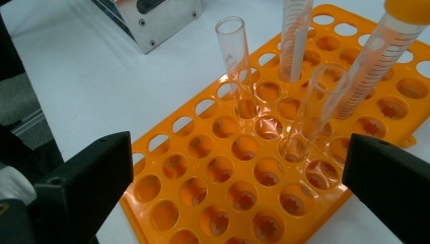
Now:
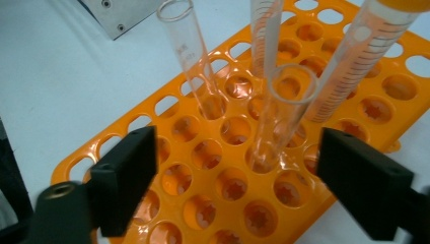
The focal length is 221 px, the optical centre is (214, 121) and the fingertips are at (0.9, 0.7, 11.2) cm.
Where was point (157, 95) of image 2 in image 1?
[197, 98]
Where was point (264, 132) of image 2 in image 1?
[301, 121]
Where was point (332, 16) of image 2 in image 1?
[347, 29]
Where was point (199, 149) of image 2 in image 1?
[233, 146]
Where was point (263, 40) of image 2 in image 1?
[290, 50]
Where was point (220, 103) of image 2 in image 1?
[254, 104]
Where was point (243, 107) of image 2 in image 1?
[274, 107]
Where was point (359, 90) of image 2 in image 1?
[376, 92]
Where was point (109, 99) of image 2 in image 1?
[144, 106]
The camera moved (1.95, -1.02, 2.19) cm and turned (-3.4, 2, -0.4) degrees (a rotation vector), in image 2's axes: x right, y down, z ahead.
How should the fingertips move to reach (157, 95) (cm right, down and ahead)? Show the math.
Match in image 1: (197, 98)
Lens distortion: small
Corrected for the turn = (197, 98) rotated by (3.4, -2, 0.4) degrees = (189, 84)
Disparity in x = 189 − 157 = 32 px
Pixels from centre = 189 − 214 = -25 px
Depth = (focal length × move right − pixels from centre × move ahead) ÷ disparity = (221 × 1.95 − (-25) × 2.19) ÷ 32 = (430.95 − (-54.75)) ÷ 32 = 485.7 ÷ 32 = 15.2 cm
Right of the camera = (x − centre x) × depth ÷ focal length = (157 − 214) × 15.2 ÷ 221 = -3.9 cm
Down from the camera = (y − centre y) × depth ÷ focal length = (95 − 121) × 15.2 ÷ 221 = -1.8 cm
Offset = (right, down, depth) − fingertips = (-3.9, -1.8, 15.2) − (0.9, 0.7, 11.2) = (-4.8, -2.5, 4.0) cm
Between the fingers? no
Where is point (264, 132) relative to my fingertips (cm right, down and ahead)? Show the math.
Match in image 1: (301, 121)
Lens distortion: small
Corrected for the turn = (301, 121) rotated by (3.4, -2, 0.4) degrees = (292, 109)
Disparity in x = 292 − 264 = 28 px
Pixels from centre = 292 − 214 = 78 px
Depth = (focal length × move right − pixels from centre × move ahead) ÷ disparity = (221 × 1.95 − 78 × 2.19) ÷ 28 = (430.95 − 170.82) ÷ 28 = 260.13 ÷ 28 = 9.3 cm
Right of the camera = (x − centre x) × depth ÷ focal length = (264 − 214) × 9.3 ÷ 221 = 2.1 cm
Down from the camera = (y − centre y) × depth ÷ focal length = (132 − 121) × 9.3 ÷ 221 = 0.5 cm
Offset = (right, down, depth) − fingertips = (2.1, 0.5, 9.3) − (0.9, 0.7, 11.2) = (1.2, -0.2, -1.9) cm
Between the fingers? yes
